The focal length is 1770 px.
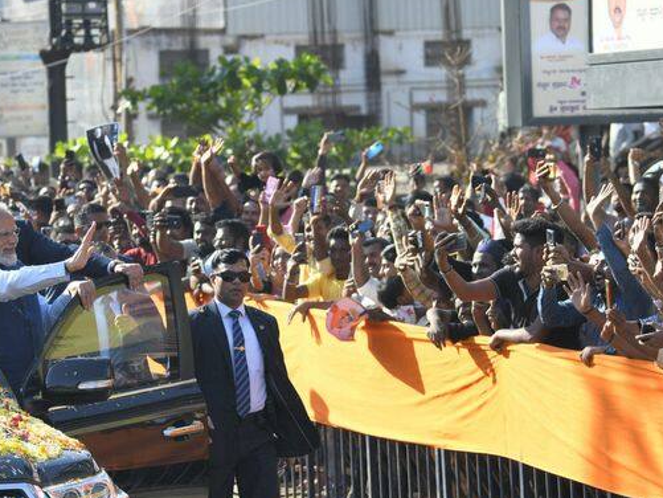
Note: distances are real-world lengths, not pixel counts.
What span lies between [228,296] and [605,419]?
1937 millimetres

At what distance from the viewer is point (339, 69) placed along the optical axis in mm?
60973

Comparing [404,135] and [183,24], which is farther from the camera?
[183,24]

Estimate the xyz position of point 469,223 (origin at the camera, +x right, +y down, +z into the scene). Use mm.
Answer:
(990, -186, 12715)

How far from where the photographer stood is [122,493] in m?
6.85

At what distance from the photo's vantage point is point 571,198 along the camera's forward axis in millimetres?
16083

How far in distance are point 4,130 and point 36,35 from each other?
126 inches

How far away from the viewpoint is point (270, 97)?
46041 millimetres

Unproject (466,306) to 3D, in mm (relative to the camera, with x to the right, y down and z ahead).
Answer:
(773, 329, 10105)

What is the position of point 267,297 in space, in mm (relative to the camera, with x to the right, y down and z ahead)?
(-460, 350, 12798)

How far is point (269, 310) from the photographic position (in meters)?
12.5

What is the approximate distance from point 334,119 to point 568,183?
4348cm

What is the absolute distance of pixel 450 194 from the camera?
13.1 metres

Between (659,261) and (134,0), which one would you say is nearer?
(659,261)

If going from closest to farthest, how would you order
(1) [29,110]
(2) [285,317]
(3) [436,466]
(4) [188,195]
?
(3) [436,466] → (2) [285,317] → (4) [188,195] → (1) [29,110]

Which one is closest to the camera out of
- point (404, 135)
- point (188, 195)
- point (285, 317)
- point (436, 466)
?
point (436, 466)

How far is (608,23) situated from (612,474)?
9.08 meters

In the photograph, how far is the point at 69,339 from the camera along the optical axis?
25.8 feet

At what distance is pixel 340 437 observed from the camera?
1170 centimetres

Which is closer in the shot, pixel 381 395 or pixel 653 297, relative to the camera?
pixel 653 297

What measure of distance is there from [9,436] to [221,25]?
52.8m

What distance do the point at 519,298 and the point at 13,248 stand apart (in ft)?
9.16

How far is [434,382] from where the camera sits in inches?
402
